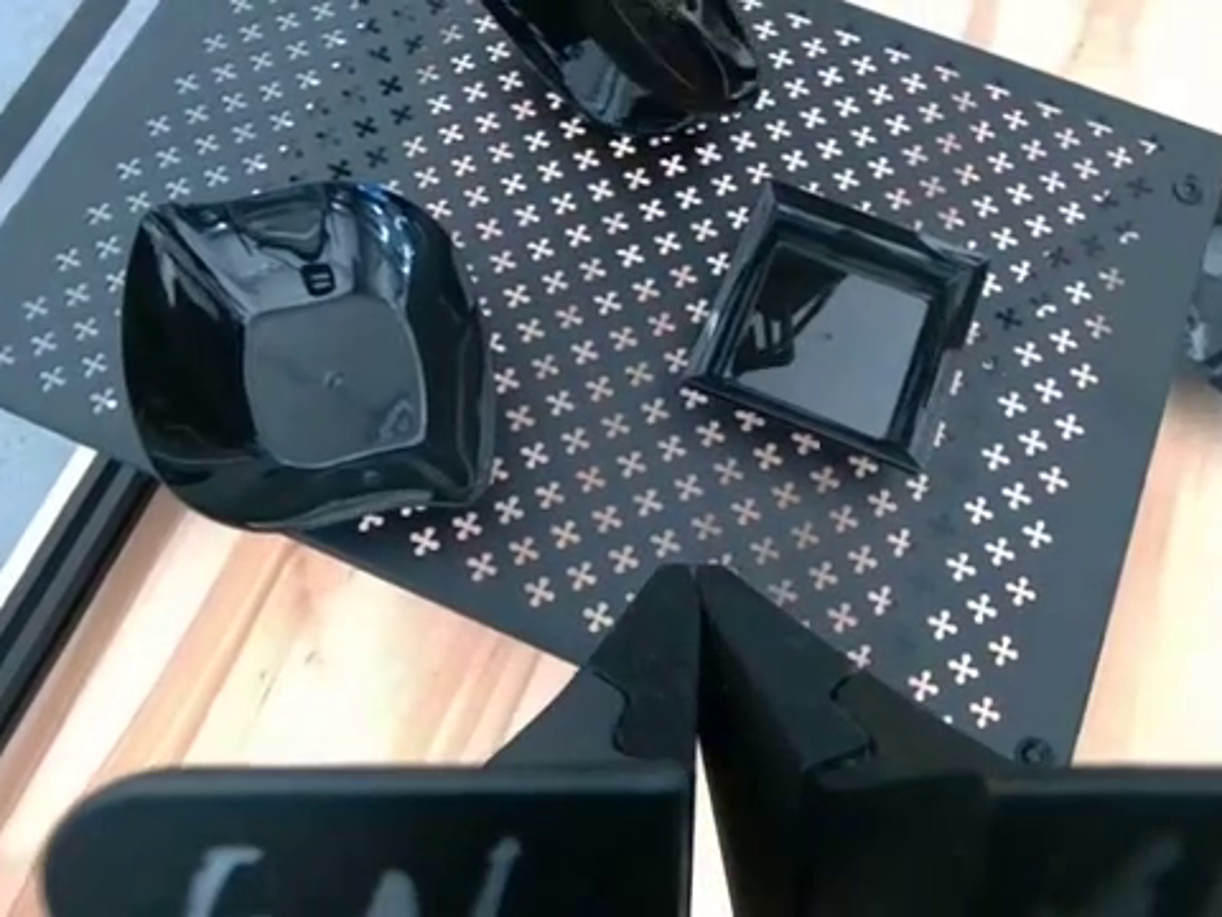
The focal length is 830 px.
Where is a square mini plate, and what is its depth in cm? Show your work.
Location: (833, 332)
Opposite edges: (726, 278), (942, 362)
Span in pixels = √((942 - 726)² + (362 - 278)²) = 232 px
Real span ≈ 6.0 cm
Depth = focal length · real span / span in pixels = 830 · 6.0 / 232 = 21.5 cm
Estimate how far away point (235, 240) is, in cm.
20.8
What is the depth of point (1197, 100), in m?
0.409
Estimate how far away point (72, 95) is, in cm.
137.9
